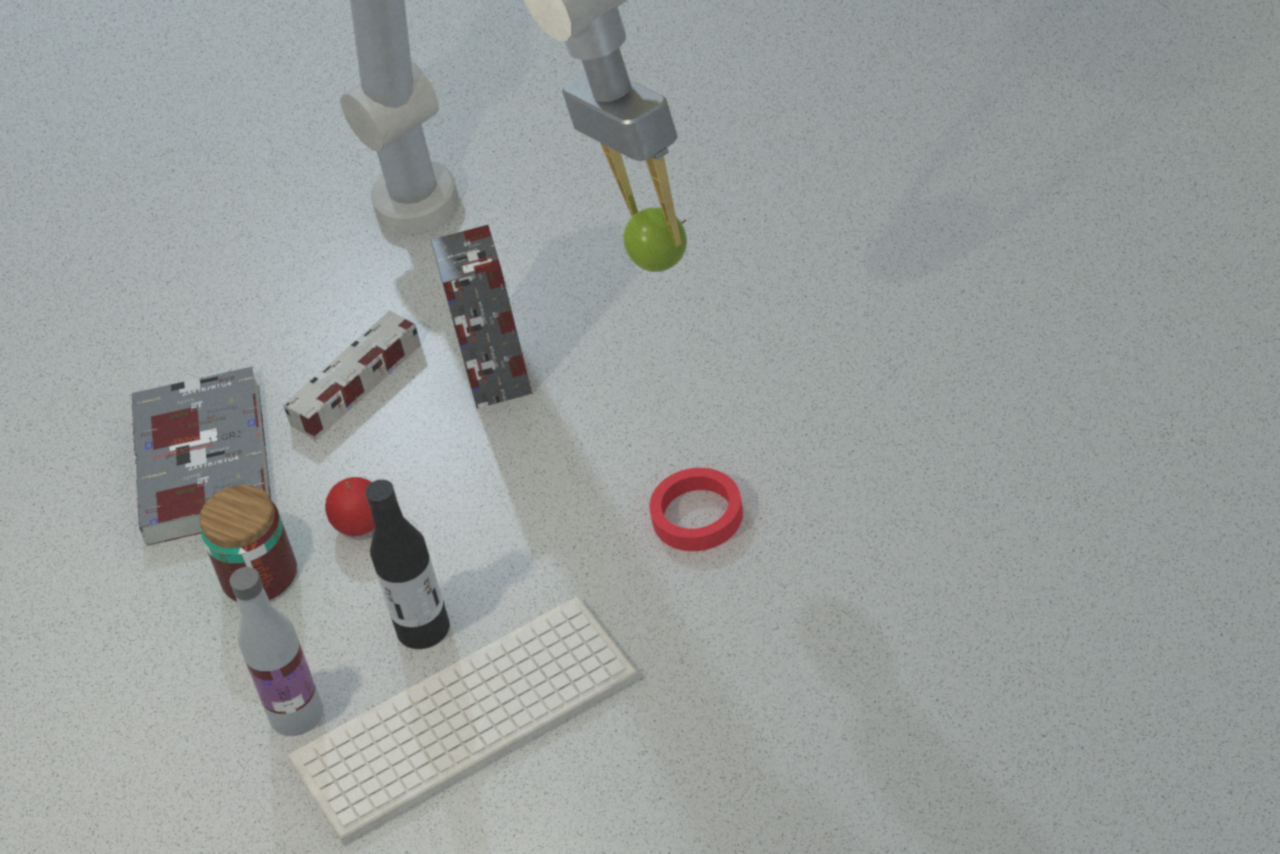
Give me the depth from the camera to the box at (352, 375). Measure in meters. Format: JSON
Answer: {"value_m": 3.28}
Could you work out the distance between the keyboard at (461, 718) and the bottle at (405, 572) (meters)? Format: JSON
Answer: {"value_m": 0.17}
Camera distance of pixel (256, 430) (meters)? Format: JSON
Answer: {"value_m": 3.25}
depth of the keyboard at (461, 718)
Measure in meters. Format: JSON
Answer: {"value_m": 2.95}
